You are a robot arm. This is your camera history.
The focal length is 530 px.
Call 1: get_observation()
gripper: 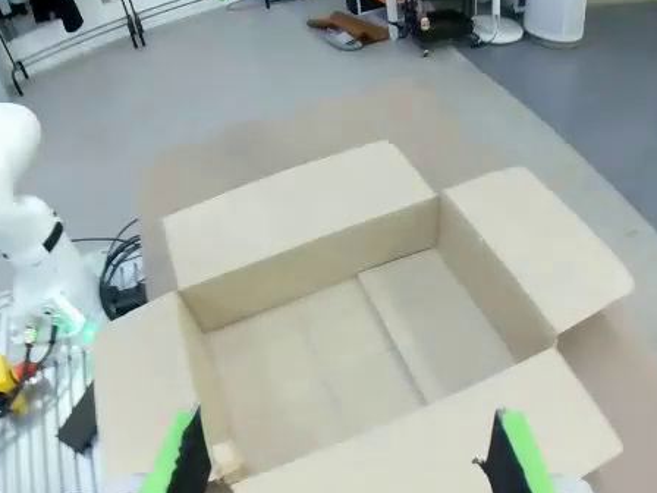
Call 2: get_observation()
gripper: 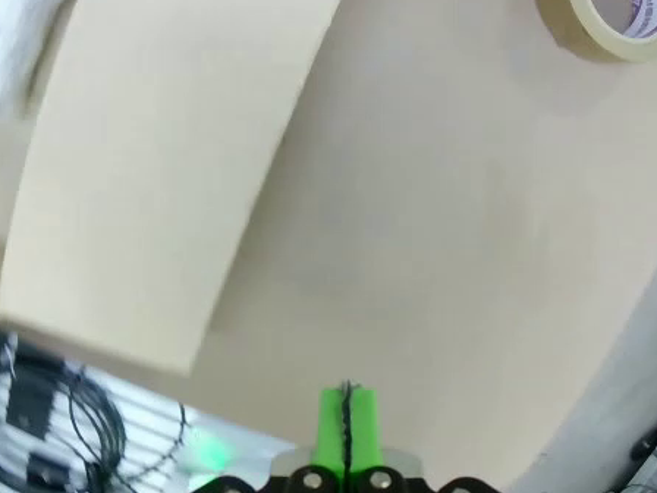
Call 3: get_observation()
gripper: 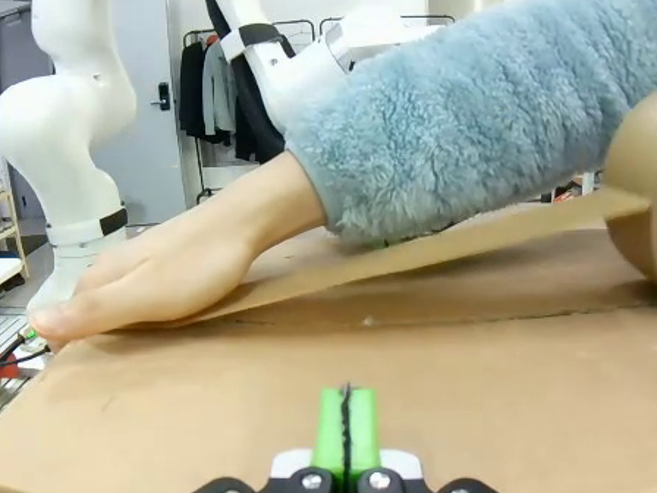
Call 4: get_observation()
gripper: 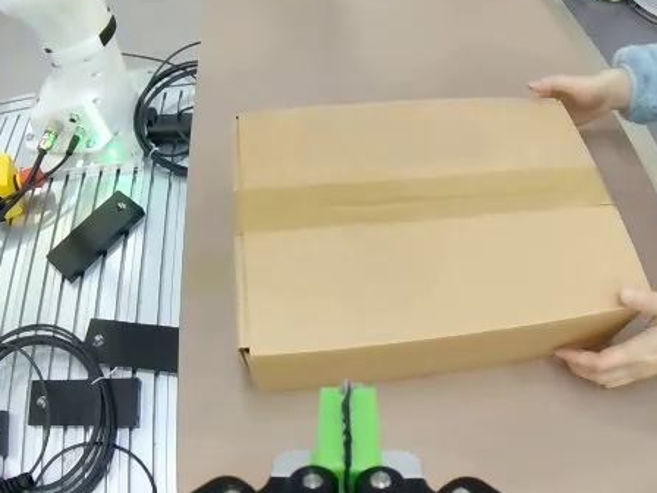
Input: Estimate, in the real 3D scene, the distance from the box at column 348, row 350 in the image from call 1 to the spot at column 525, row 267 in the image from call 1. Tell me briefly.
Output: They're about 23.4 cm apart.
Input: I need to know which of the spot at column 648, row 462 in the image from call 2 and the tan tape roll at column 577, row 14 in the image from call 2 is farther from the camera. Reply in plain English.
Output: Probably the spot at column 648, row 462 in the image from call 2.
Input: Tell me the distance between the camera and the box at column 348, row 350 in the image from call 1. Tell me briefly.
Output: 62.7 cm from the camera.
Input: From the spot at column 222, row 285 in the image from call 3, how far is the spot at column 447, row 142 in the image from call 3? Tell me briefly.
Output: Around 12.5 cm.
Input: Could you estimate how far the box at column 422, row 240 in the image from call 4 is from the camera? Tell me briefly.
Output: Depth: 42.5 cm.
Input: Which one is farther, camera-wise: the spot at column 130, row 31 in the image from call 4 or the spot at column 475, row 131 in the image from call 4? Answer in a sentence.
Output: The spot at column 130, row 31 in the image from call 4 is further.
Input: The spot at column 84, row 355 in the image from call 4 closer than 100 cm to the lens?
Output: yep
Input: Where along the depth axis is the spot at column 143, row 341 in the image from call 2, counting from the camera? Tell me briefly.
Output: Close to 29.0 cm.
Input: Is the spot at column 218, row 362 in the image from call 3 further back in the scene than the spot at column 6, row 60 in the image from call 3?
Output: nope
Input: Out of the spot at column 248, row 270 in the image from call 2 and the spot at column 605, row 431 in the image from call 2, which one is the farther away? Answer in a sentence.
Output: The spot at column 605, row 431 in the image from call 2 is further away.
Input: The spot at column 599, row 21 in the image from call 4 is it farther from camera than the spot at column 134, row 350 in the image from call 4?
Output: yep
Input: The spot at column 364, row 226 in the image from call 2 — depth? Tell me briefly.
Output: It's roughly 37.8 cm from the lens.
